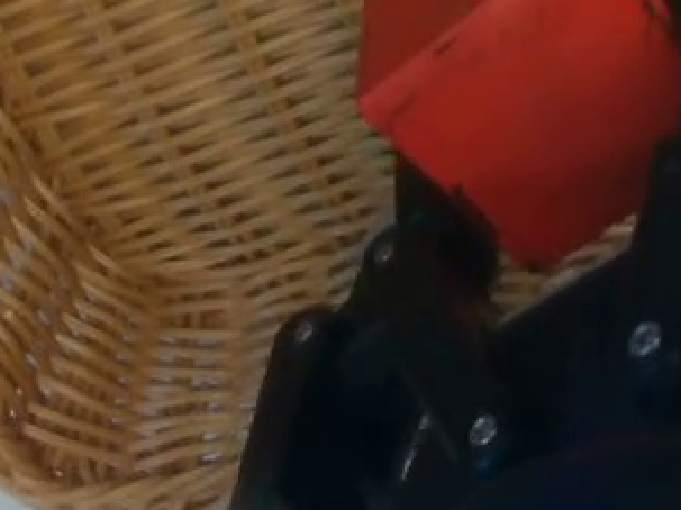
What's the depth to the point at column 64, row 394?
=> 0.326 meters
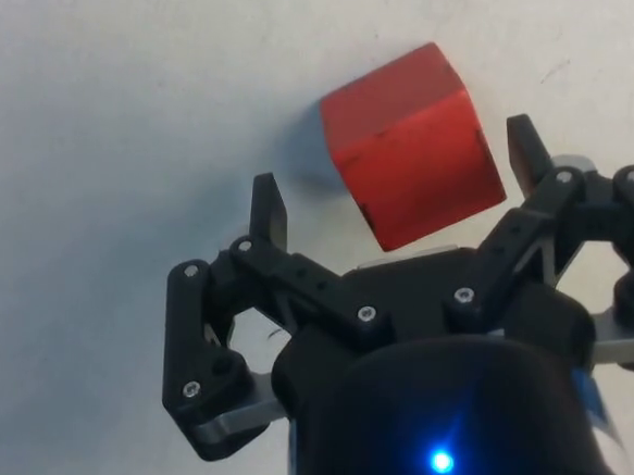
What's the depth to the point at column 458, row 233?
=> 0.310 meters
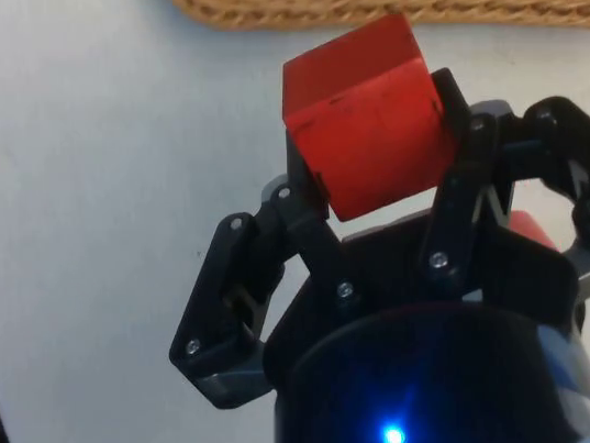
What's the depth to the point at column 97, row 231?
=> 0.466 meters
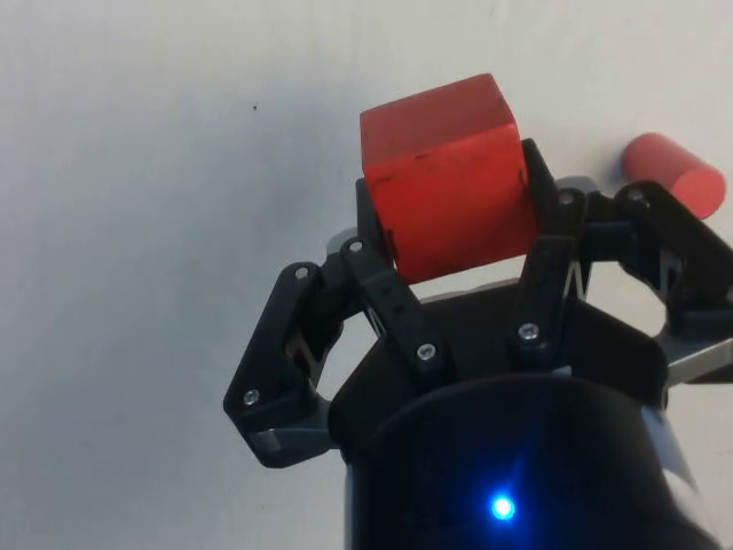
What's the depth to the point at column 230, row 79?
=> 0.364 meters
